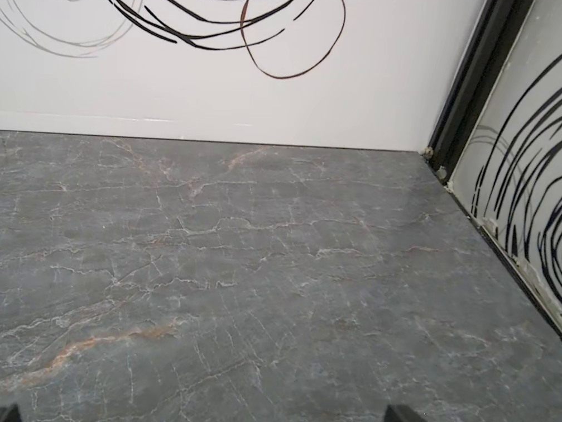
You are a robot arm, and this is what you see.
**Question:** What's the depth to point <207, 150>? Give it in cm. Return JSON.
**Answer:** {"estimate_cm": 45.4}

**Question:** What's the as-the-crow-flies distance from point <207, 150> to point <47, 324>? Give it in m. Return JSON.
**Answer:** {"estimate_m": 0.271}

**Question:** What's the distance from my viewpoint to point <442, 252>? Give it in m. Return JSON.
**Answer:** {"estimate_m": 0.366}

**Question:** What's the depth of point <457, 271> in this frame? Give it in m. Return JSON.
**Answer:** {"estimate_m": 0.350}

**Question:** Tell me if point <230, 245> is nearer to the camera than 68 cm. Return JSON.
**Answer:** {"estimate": true}

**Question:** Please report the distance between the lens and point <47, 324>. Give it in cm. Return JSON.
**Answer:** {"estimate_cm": 23.5}

